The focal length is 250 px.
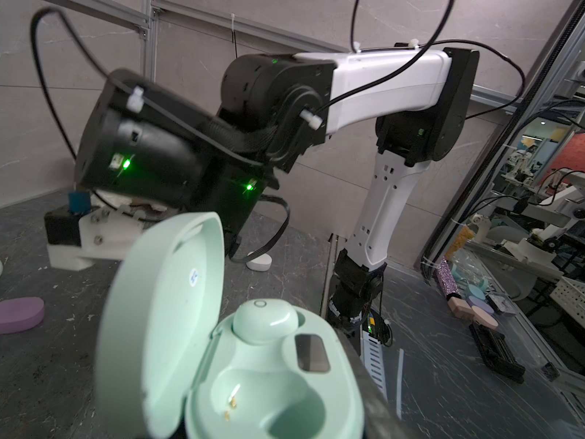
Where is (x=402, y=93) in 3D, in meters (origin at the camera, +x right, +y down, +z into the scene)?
(0.113, -0.123, 0.258)

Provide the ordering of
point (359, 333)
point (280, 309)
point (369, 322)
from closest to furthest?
point (280, 309), point (359, 333), point (369, 322)

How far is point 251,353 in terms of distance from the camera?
7.0 centimetres

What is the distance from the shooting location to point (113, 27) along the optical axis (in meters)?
0.612

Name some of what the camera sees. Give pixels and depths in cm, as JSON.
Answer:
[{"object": "purple case", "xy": [13, 315], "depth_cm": 31.7}, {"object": "charging case", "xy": [268, 379], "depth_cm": 6.3}]

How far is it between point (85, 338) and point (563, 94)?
1.014m

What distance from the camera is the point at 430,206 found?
74.0 cm

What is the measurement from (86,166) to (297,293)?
1.603 feet

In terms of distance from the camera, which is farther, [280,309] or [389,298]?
[389,298]

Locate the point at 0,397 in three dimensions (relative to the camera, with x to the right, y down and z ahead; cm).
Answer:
(-33.7, 19.2, 27.1)

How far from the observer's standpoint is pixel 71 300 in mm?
384

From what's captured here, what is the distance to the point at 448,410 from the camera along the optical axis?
17.57 inches

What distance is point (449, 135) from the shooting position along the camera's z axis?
326 millimetres

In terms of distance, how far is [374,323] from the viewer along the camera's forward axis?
565mm

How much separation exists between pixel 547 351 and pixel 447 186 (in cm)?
44.0

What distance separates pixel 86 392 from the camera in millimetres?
301

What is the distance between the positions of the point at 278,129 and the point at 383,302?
0.578 meters

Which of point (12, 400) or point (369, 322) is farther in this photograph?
point (369, 322)
